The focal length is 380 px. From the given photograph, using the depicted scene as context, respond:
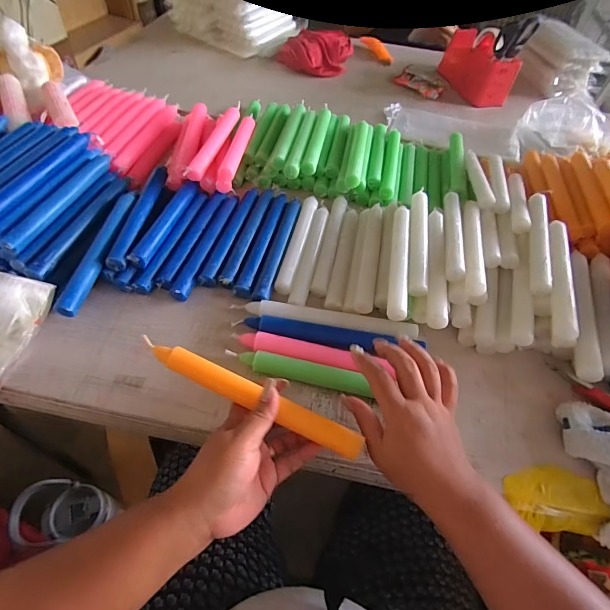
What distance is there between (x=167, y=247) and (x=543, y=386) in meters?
0.487

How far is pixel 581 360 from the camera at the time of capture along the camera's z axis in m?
0.404

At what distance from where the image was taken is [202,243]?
0.505 m

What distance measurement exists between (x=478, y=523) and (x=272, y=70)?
3.289 feet

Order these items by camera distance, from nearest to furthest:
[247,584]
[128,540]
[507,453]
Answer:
[128,540]
[507,453]
[247,584]

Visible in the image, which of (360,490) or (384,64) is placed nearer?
(360,490)

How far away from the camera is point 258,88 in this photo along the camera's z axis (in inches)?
34.15

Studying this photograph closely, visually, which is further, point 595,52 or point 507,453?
point 595,52

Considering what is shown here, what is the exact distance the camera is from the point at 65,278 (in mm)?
437

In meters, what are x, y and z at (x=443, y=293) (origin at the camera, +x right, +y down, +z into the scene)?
(0.159, -0.013, 0.434)

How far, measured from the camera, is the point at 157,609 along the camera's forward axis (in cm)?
39.4

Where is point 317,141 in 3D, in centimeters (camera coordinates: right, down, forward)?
(2.0, -27.1, 62.6)

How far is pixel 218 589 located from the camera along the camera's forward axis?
414 millimetres

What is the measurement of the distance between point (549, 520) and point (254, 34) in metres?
1.141

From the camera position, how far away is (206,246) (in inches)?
19.79

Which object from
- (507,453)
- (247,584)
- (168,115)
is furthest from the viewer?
(168,115)

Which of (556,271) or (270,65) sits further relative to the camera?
(270,65)

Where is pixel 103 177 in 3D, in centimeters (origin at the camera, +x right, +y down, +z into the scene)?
(-28.9, -18.2, 54.2)

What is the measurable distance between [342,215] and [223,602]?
503 millimetres

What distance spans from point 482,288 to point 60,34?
2710mm

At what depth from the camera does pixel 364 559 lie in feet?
1.511

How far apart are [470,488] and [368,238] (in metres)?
0.332

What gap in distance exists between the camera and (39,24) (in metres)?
1.940
